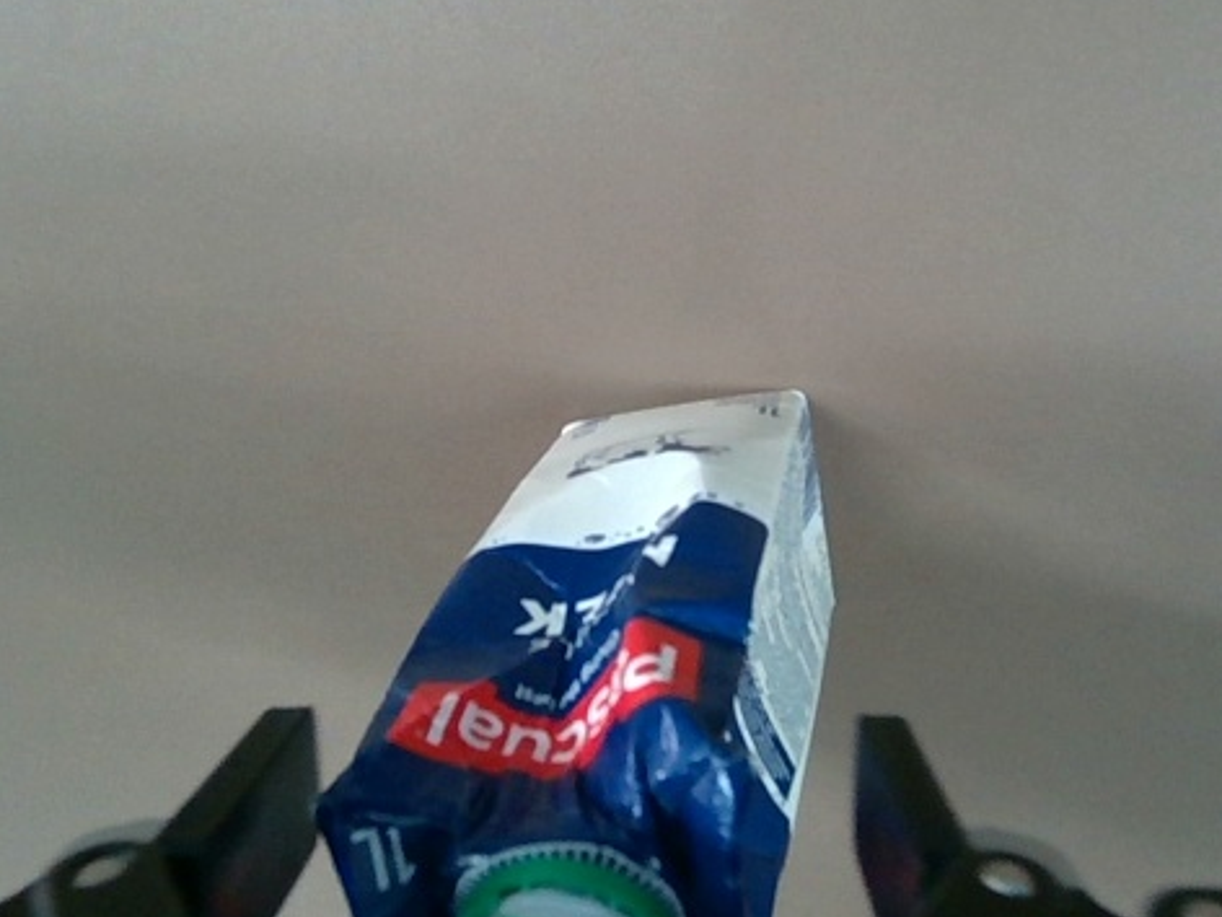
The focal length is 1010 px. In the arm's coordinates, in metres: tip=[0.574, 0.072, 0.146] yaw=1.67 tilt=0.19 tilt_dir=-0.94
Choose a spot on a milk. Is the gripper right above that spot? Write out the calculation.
Milk: pixel (633, 635)
Where the gripper would land: (700, 477)
Error right in the picture ≈ 0.008 m, after correcting for the viewing angle (in raw pixels, the point is left of the landing spot)
Error up in the picture ≈ 0.024 m, after correcting for the viewing angle (in raw pixels, the point is below the landing spot)
Picture right, in the arm's axes = (cos(yaw), sin(yaw)) = (cos(1.67), sin(1.67)) = (-0.099, 0.995)
Picture up, in the arm's axes = (-sin(yaw), cos(yaw)) = (-0.995, -0.099)
Move = error right × picture right + error up × picture up = 0.008 × (-0.099, 0.995) + 0.024 × (-0.995, -0.099) = (-0.025, 0.006) m
New position = tip + move = (0.574, 0.072) + (-0.025, 0.006) = (0.549, 0.078) m
Length of the move = √((-0.025)² + 0.006²) = 0.026 m
Lined up (within 0.02 m)? 0.026 ≥ 0.02, so no
